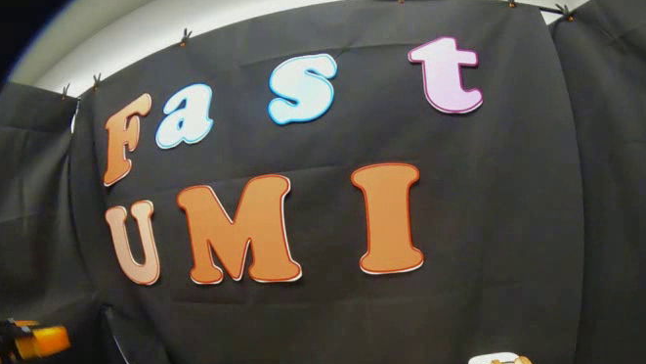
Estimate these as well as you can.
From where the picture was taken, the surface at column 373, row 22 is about 835 mm away.
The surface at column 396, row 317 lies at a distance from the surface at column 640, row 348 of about 672 mm.
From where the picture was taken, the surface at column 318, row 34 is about 861 mm away.
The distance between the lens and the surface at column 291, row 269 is 798 mm.
